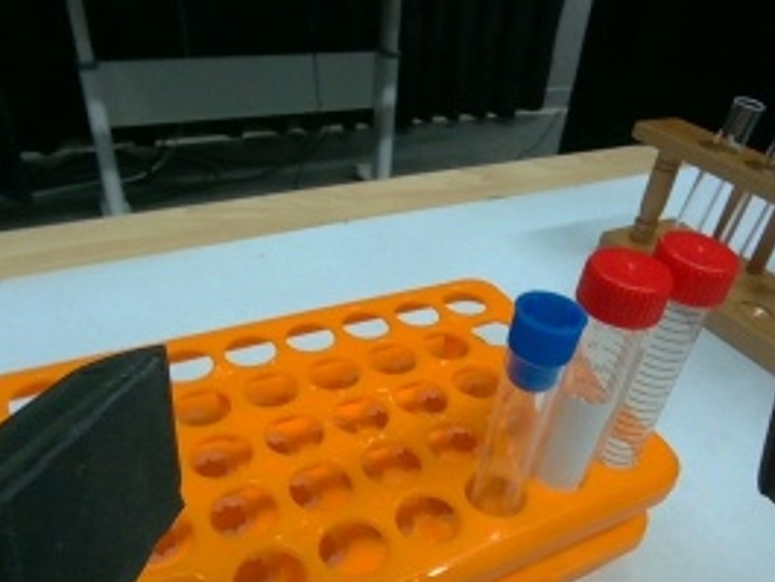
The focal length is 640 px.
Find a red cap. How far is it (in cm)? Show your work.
Pixel: (627, 279)
Endpoints: (583, 271), (664, 304)
Size in the image = sqrt((664 - 583)^2 + (304 - 271)^2) = 87 px
Actual size ≈ 2.0 cm
Depth = focal length * actual size / size in the image = 640 * 2.0 / 87 = 14.7 cm
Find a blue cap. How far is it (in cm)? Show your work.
Pixel: (548, 317)
Endpoints: (519, 383), (559, 295)
Size in the image = sqrt((559 - 519)^2 + (383 - 295)^2) = 97 px
Actual size ≈ 2.2 cm
Depth = focal length * actual size / size in the image = 640 * 2.2 / 97 = 14.5 cm
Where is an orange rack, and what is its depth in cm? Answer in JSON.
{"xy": [329, 562], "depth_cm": 16.9}
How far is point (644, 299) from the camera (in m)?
0.145
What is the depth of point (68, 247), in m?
0.398
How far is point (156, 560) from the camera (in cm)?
16.3
